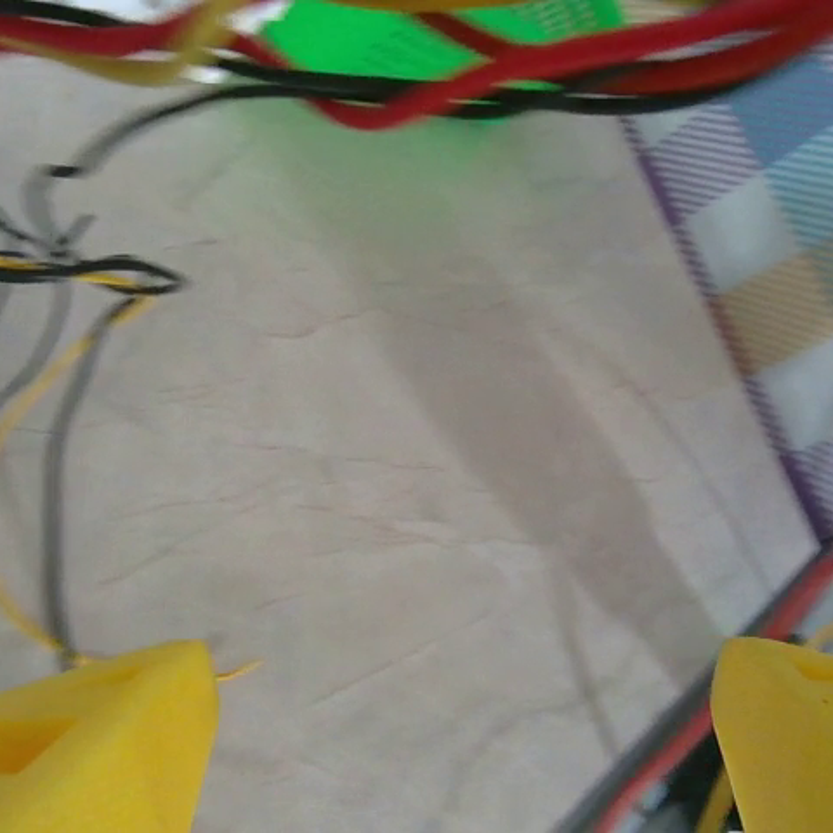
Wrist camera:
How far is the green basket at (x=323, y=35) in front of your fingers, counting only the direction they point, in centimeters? 31.0 cm
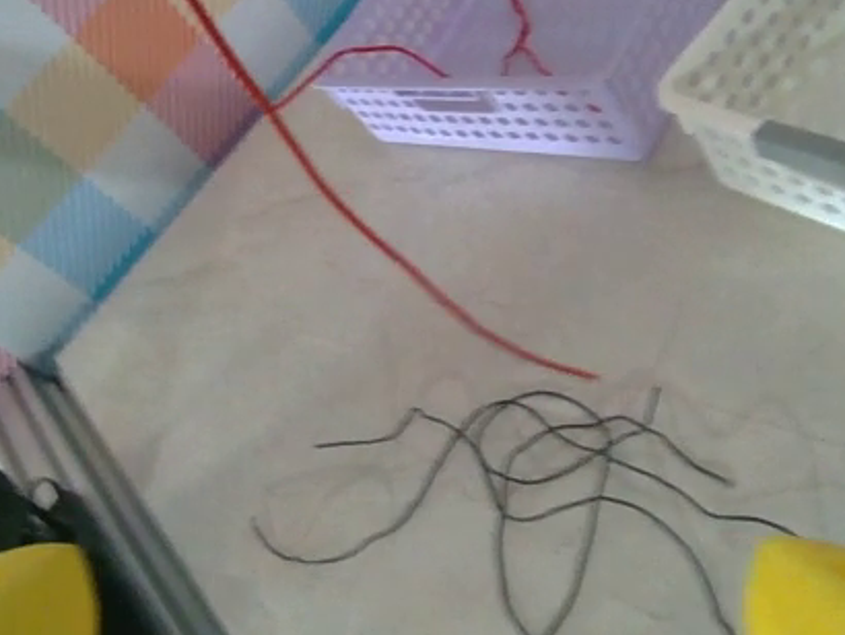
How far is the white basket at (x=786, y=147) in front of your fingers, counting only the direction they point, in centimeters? 26.4 cm
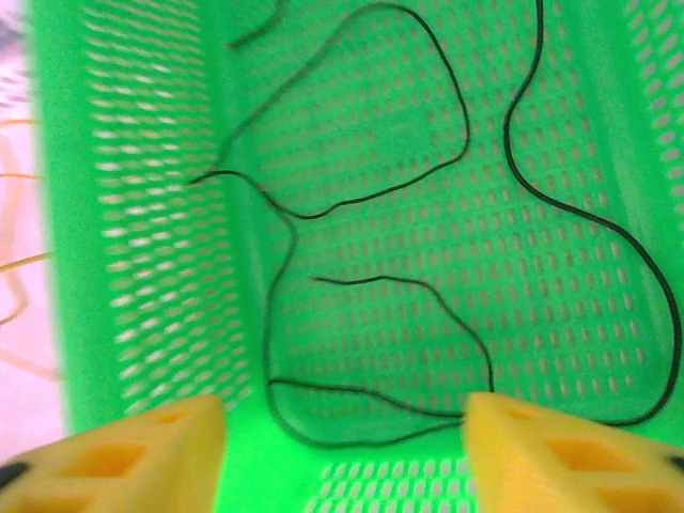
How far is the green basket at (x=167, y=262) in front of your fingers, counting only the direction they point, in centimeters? 10.6 cm
